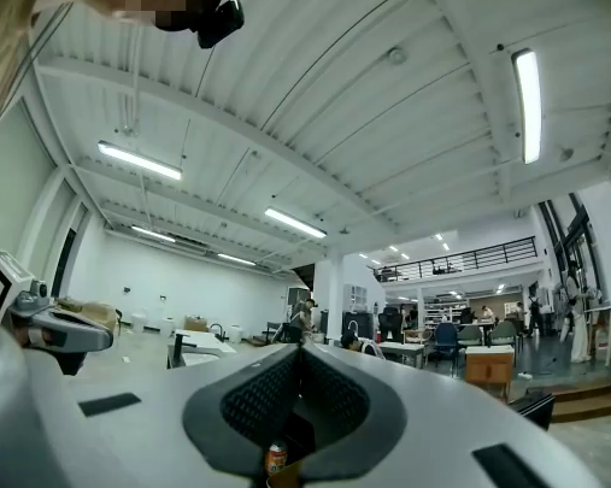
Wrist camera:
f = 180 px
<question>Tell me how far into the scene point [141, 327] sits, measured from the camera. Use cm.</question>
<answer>387 centimeters</answer>
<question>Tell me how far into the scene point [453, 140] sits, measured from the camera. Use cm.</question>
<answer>153 centimeters</answer>
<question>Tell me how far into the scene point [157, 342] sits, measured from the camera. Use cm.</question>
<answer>347 centimeters</answer>
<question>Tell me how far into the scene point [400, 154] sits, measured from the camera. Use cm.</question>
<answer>190 centimeters</answer>
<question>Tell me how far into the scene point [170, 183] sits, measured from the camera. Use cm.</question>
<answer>270 centimeters</answer>
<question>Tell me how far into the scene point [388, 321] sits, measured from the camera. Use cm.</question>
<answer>338 centimeters</answer>
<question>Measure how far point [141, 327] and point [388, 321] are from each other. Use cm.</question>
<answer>647 centimeters</answer>
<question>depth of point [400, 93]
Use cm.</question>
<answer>125 centimeters</answer>
